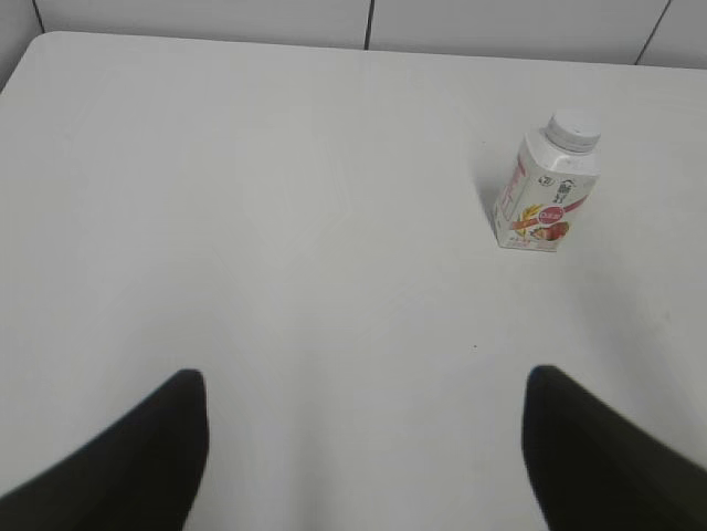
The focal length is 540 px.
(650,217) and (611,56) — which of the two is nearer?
(650,217)

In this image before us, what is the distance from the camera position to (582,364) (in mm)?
410

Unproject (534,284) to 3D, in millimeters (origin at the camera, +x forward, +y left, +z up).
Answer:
(461, -153, -32)

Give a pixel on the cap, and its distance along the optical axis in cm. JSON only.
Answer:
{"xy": [574, 129], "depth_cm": 42.0}

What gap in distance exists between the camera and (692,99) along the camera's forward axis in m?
0.699

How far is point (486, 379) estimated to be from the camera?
393 millimetres

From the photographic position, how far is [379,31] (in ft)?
2.294

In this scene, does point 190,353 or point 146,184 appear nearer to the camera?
point 190,353

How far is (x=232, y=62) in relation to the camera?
650 mm

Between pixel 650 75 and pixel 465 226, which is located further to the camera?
pixel 650 75

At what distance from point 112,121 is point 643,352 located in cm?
52.9

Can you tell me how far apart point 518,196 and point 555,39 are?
14.41 inches

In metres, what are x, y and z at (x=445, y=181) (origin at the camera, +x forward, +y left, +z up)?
(0.542, -0.092, 0.065)

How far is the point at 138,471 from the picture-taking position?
0.280 ft

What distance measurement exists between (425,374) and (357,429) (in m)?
0.066

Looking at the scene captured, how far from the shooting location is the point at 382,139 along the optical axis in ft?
1.895

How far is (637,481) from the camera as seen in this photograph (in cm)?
8.0

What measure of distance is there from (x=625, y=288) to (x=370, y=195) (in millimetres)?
238
